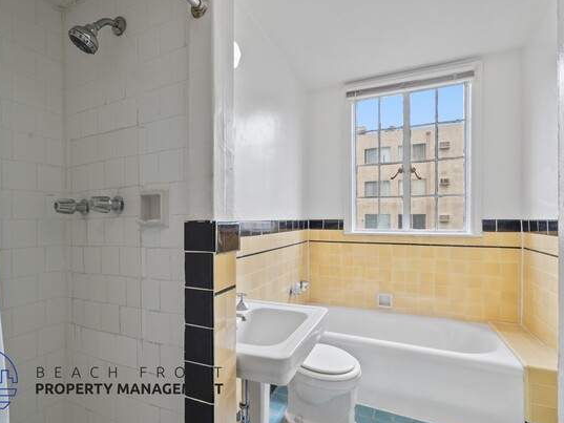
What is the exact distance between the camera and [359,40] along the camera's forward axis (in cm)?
209

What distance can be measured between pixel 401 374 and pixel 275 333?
96cm

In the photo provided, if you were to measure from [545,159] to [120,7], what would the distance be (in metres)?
2.49

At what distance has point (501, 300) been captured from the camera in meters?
2.30

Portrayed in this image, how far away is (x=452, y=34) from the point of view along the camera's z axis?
6.76 feet

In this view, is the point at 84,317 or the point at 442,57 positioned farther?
the point at 442,57

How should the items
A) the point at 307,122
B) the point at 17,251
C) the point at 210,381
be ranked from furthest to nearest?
1. the point at 307,122
2. the point at 17,251
3. the point at 210,381

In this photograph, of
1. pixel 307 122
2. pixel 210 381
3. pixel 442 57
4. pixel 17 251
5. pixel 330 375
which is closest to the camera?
pixel 210 381

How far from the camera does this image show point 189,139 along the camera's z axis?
0.99 meters

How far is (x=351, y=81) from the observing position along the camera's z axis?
8.84 feet

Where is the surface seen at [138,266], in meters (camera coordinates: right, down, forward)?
(-0.56, 0.21, 1.09)

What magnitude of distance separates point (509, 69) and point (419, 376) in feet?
7.57

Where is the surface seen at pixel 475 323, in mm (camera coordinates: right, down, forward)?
(1491, 873, 2312)

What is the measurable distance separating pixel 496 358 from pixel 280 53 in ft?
8.07

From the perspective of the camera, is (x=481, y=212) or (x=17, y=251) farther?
(x=481, y=212)

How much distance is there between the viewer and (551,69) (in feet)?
5.94

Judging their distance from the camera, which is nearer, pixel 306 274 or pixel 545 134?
pixel 545 134

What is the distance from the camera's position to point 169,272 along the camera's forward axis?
1.03 meters

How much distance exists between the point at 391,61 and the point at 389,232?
140 cm

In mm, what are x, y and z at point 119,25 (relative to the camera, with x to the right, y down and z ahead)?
(-648, -736, 1120)

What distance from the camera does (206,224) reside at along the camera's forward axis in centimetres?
96

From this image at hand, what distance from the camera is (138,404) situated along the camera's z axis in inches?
42.7

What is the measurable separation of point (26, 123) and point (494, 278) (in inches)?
122
